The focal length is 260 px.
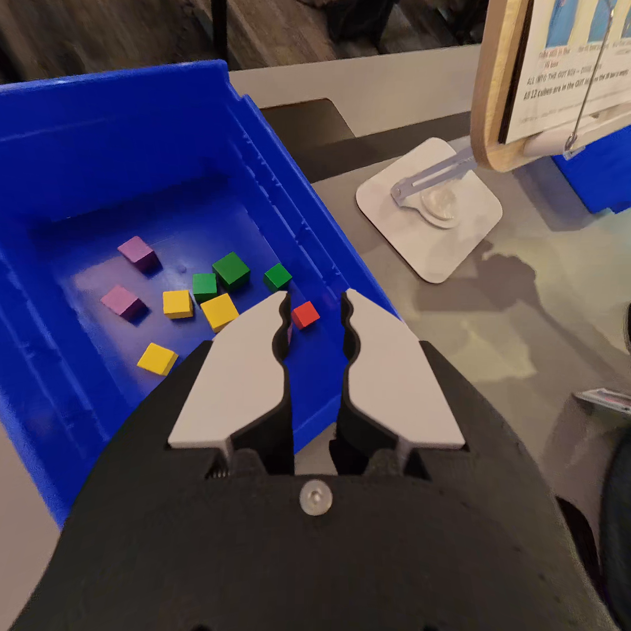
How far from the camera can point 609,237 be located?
1.642ft

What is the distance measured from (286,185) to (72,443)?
223mm

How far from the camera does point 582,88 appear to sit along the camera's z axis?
193 mm

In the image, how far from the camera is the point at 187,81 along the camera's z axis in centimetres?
20.7

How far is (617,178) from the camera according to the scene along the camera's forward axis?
449 mm

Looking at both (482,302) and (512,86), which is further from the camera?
(482,302)

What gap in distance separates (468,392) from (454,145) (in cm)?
50.9

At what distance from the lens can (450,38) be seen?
2444mm

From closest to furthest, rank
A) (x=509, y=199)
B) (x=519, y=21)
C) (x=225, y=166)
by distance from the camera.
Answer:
(x=519, y=21), (x=225, y=166), (x=509, y=199)

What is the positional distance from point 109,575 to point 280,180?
0.787ft

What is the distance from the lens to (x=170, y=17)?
1.57m

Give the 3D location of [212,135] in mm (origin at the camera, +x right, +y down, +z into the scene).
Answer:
(-100, -175, 257)

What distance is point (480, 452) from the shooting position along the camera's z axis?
0.197 ft

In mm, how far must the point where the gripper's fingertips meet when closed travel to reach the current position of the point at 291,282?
147

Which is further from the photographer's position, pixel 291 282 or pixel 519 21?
pixel 291 282

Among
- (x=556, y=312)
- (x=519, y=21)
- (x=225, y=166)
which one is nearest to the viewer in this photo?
(x=519, y=21)

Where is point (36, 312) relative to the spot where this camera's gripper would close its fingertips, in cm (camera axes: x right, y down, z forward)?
(-18.9, 0.8, 3.6)

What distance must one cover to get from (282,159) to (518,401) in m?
0.39

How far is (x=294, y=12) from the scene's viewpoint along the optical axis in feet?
6.25

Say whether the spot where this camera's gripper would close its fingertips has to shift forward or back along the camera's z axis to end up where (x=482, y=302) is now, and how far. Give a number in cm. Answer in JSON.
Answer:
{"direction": "forward", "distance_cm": 22.2}

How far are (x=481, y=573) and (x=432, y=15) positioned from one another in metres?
3.86

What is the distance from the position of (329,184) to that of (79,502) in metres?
0.36

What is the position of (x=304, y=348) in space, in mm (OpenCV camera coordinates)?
(-11, 34, 273)

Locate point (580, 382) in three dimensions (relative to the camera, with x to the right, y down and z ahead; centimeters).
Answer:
(37.8, 9.5, 37.8)

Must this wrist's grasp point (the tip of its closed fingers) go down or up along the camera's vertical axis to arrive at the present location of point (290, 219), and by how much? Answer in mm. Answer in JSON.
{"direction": "up", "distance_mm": 76}

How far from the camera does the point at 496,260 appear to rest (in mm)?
394
